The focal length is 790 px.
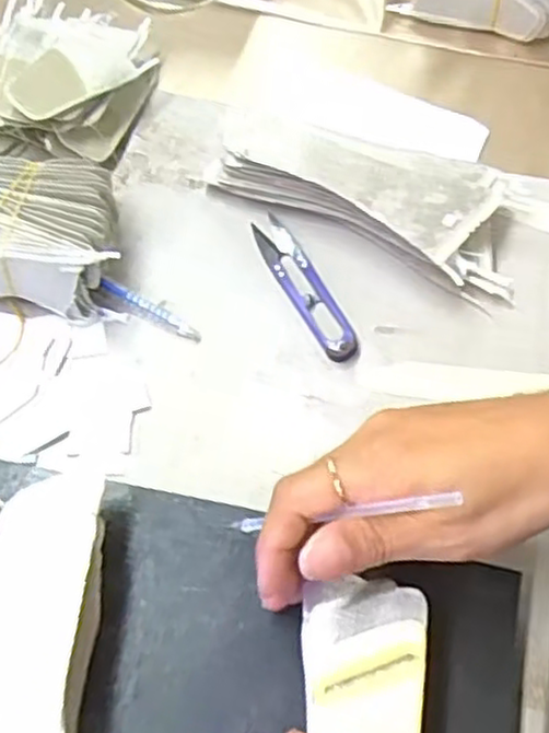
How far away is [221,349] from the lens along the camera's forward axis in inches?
16.91

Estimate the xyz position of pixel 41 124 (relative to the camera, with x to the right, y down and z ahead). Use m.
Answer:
(-0.135, -0.140, 0.445)

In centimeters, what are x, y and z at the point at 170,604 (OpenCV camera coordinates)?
(-4.5, 10.1, 35.6)

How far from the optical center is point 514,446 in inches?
11.56

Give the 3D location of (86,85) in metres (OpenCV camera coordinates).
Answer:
(-0.112, -0.167, 0.455)

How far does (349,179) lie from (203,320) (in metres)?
0.113

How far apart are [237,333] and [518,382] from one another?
6.04 inches

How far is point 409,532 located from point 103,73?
0.326 meters

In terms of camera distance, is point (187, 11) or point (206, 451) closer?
point (206, 451)

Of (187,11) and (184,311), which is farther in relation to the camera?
(187,11)

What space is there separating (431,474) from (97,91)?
12.12 inches

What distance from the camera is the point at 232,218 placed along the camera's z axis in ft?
1.526

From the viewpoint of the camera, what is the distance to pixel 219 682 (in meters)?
0.344

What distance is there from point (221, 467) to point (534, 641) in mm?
165

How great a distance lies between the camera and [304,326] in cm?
43.3

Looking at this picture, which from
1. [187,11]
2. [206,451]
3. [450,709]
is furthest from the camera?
[187,11]

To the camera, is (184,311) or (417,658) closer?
(417,658)

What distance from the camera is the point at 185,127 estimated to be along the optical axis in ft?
1.600

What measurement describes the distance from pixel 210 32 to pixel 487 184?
23.6cm

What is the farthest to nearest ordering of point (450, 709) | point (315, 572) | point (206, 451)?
point (206, 451) > point (450, 709) > point (315, 572)

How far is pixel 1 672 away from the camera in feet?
1.026

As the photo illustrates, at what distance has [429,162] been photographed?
1.425 feet

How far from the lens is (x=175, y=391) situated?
0.419 metres
